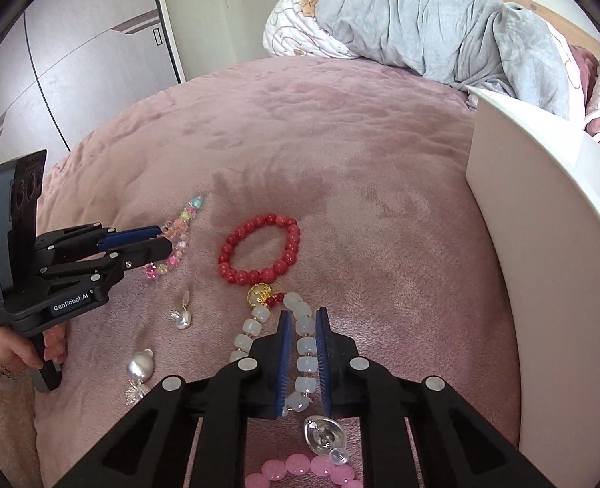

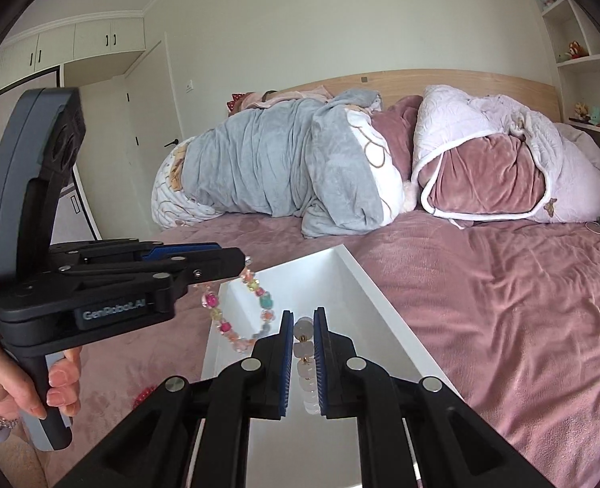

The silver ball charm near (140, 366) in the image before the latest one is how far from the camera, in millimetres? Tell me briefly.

Somewhere near 119 mm.

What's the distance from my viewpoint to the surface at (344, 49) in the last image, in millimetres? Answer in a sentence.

Its depth is about 958 mm.

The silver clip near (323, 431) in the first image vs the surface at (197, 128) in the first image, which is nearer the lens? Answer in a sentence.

The silver clip near (323, 431) in the first image is nearer.

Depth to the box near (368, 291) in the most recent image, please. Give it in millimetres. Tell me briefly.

Maybe 235 mm.

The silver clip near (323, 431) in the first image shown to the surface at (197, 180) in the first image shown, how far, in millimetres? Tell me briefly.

Looks like 268 mm.

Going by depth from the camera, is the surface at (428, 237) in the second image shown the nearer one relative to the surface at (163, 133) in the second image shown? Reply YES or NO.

YES.

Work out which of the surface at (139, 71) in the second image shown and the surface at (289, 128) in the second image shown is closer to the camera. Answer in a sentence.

It looks like the surface at (289, 128) in the second image shown is nearer.

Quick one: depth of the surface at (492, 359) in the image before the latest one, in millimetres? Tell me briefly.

Roughly 101 mm.

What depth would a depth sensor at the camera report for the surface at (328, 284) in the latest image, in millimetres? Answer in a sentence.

Its depth is about 358 mm.

